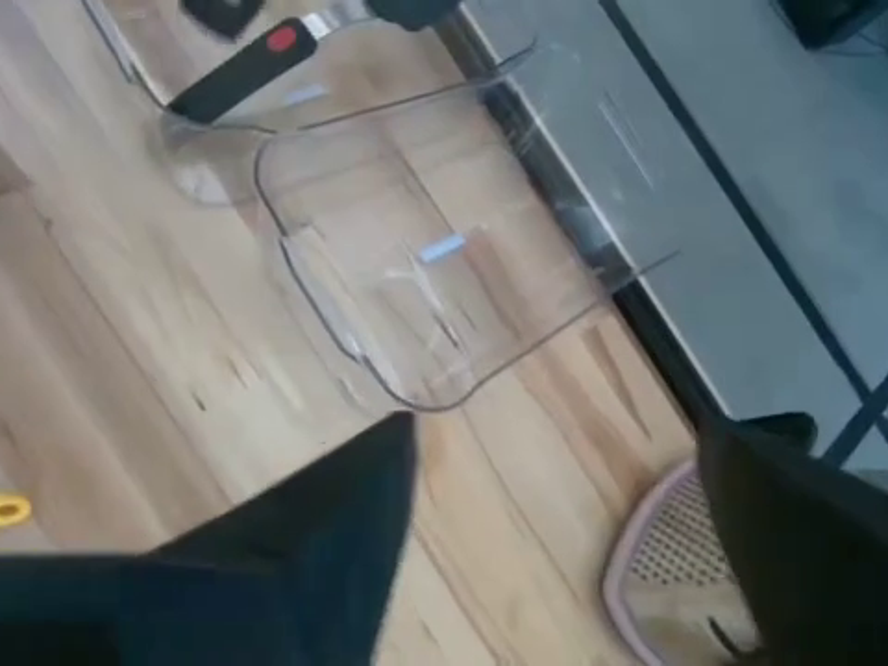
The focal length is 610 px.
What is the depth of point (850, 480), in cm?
7.7
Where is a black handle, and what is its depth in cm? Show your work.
Location: (283, 47)
Opposite edges: (182, 116), (307, 30)
Size in the image = √((307 - 182)² + (116 - 30)²) = 152 px
Actual size ≈ 9.5 cm
Distance from the camera = focal length × actual size / size in the image = 610 × 9.5 / 152 = 38.1 cm
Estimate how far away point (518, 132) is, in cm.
50.3
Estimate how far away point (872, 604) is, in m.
0.063
